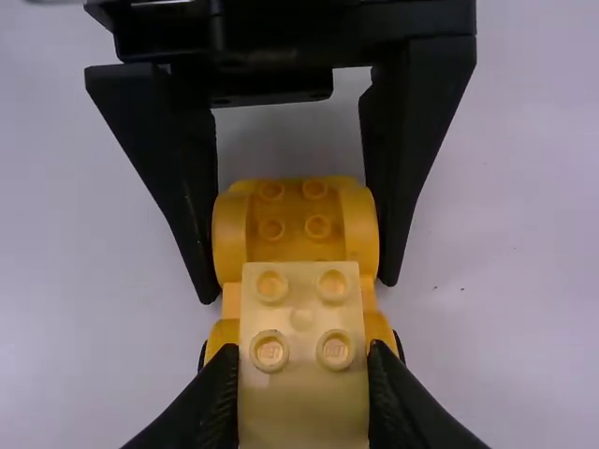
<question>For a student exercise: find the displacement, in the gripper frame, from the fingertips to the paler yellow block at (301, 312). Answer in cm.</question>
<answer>0.0 cm left, then 1.1 cm up, then 0.6 cm forward</answer>
